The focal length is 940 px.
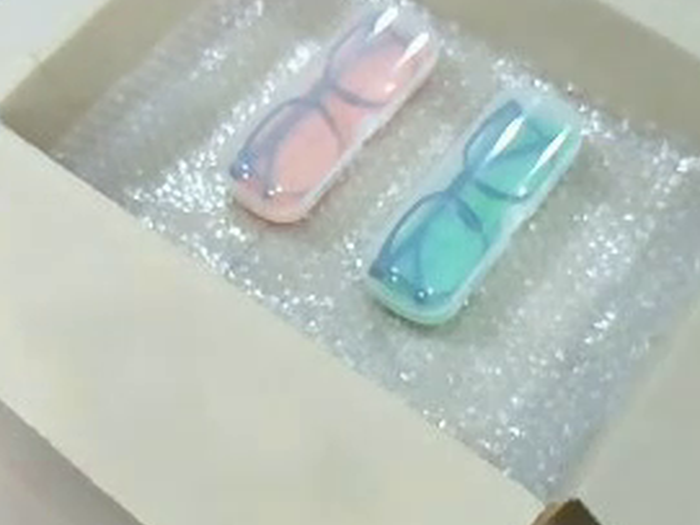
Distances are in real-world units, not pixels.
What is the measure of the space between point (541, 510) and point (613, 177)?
24.4cm

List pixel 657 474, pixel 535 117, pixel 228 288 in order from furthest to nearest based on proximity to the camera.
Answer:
pixel 535 117, pixel 228 288, pixel 657 474

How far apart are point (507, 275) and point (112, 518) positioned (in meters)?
0.258

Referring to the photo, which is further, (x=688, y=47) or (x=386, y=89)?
(x=386, y=89)

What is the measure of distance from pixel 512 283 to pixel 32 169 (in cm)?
27.0

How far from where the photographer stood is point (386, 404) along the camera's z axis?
402 mm

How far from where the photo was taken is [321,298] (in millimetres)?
523

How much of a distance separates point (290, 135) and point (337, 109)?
0.105ft

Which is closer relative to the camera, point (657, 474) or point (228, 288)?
point (657, 474)

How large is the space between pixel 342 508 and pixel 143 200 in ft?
0.766

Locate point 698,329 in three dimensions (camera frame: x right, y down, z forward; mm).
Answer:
(159, 29, 406)

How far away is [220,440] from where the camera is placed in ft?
1.419

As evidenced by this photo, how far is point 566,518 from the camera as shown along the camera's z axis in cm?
47.5

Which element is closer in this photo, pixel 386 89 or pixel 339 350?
pixel 339 350

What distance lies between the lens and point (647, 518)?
389mm

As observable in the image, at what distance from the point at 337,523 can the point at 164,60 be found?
31.6 centimetres

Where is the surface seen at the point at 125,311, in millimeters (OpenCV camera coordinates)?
(-110, 23, 449)

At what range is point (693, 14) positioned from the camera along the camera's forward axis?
1.775 feet

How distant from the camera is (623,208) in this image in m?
0.539

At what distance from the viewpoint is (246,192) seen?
54.2 centimetres

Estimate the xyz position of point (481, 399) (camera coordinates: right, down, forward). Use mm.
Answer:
(70, 72, 491)

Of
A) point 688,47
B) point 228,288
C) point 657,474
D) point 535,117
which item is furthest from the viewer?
point 535,117

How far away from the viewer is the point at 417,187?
55.4 cm
